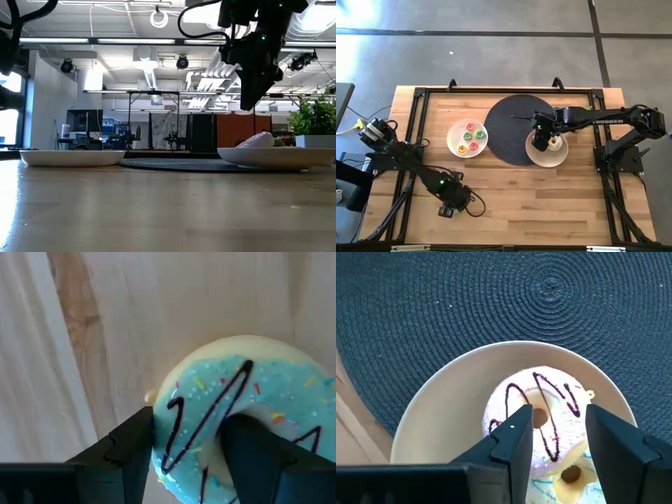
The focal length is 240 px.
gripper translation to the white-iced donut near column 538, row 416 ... 1 centimeter left; 4 centimeters down; 6 centimeters forward
